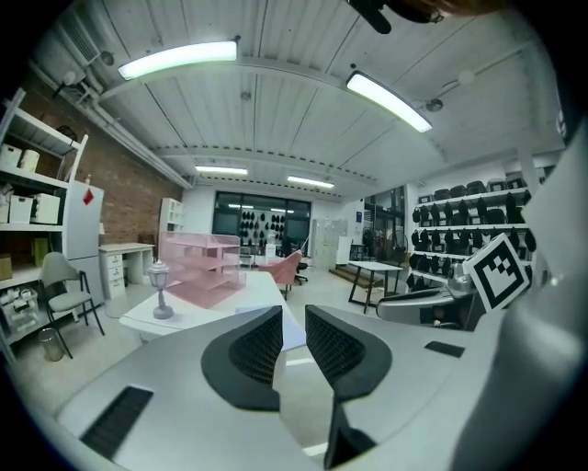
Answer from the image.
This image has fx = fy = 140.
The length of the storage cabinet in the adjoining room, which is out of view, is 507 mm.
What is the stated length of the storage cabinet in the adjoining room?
507 mm
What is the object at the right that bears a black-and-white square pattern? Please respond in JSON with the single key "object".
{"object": "fiducial marker"}
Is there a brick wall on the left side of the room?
Yes, there is.
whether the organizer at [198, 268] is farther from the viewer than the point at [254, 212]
Nope
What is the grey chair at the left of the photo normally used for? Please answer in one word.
Sitting
